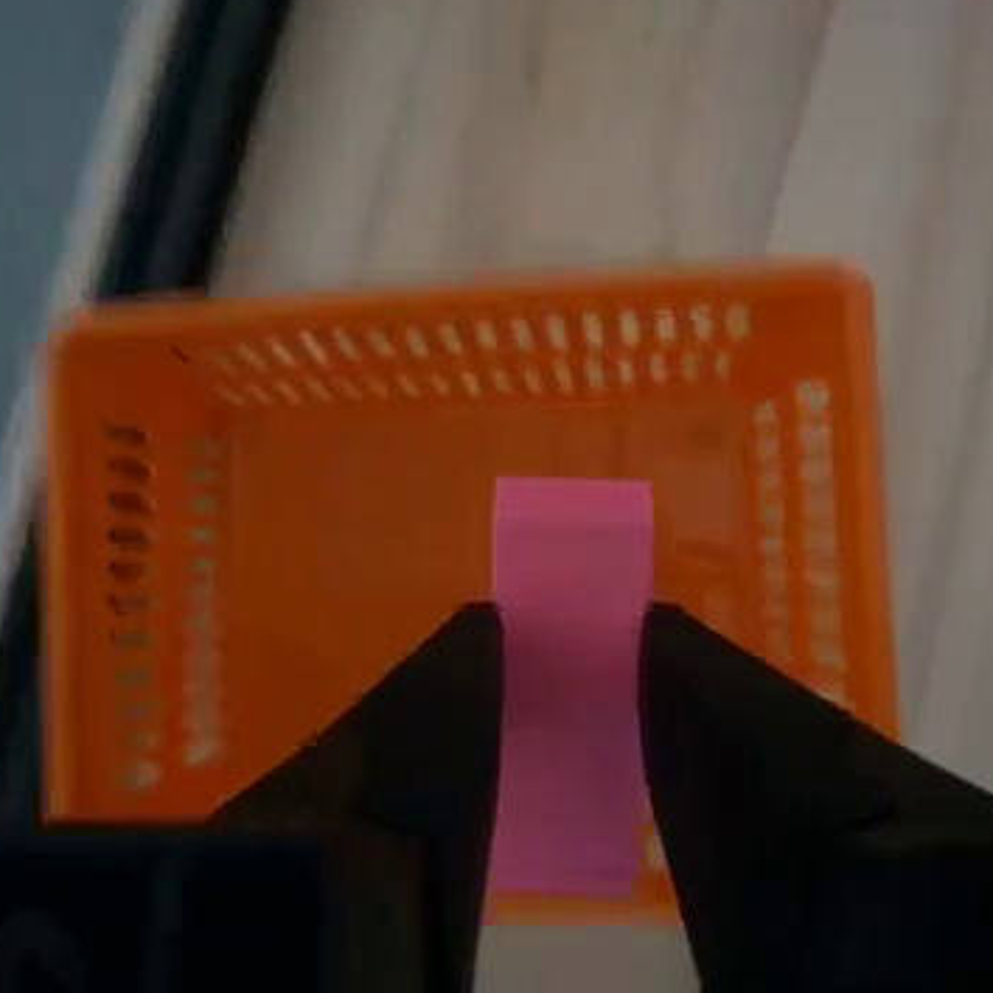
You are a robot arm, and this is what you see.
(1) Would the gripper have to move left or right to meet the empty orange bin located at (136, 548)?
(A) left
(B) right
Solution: A
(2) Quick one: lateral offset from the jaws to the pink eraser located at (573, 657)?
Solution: Left: 2 millimetres
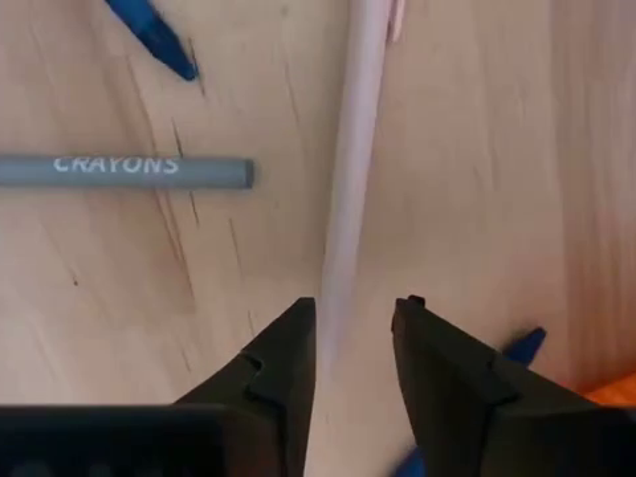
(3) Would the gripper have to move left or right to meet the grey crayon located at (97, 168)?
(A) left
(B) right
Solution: A
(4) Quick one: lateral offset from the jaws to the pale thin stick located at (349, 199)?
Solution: Left: 2 millimetres
